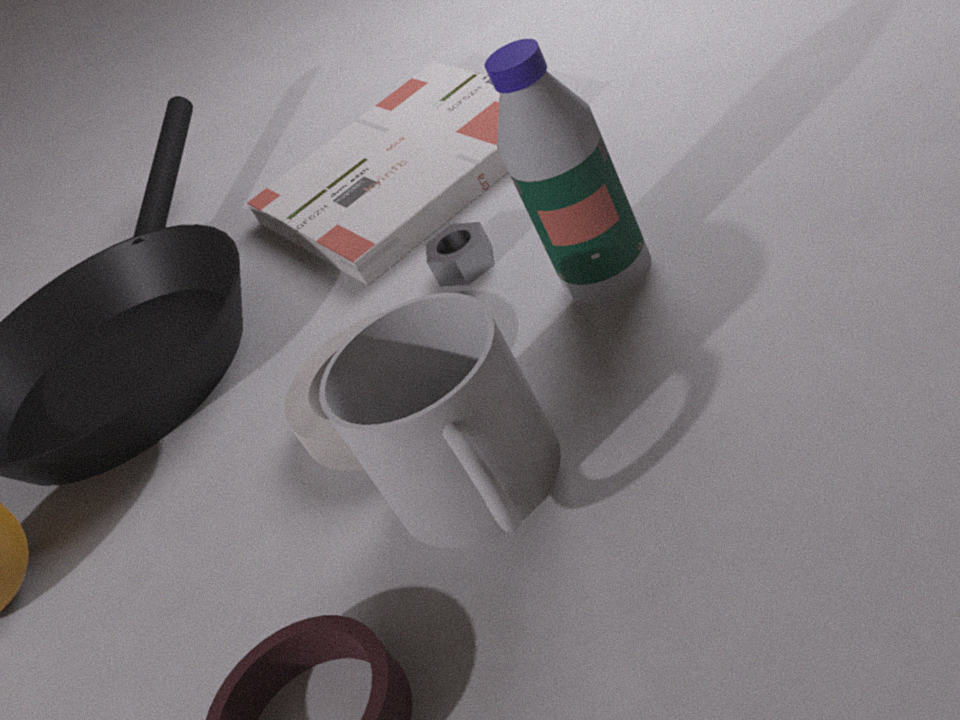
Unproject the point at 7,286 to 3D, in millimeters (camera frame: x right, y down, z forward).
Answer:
(-423, -66, 1032)

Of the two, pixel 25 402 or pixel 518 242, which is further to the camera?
pixel 25 402

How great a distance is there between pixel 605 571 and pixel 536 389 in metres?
0.139

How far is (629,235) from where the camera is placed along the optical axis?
642 mm

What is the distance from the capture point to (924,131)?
2.138ft

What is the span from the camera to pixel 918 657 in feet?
1.394

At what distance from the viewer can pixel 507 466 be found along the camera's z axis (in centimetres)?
54.1

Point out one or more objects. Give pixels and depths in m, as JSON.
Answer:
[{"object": "nut", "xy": [460, 254], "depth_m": 0.719}, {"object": "pan", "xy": [120, 339], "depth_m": 0.859}]

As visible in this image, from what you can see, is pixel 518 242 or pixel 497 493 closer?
pixel 497 493

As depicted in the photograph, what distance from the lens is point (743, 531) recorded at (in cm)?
50.0

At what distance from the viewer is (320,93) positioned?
1061 mm

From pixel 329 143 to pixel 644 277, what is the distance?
36.0cm

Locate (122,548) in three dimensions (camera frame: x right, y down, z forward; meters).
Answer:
(-0.210, 0.111, 0.675)

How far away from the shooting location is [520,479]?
0.549 meters

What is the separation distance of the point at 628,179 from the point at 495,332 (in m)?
0.249

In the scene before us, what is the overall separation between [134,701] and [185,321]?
13.01 inches

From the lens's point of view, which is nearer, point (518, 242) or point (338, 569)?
point (338, 569)

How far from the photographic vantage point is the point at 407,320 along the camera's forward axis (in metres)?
0.583
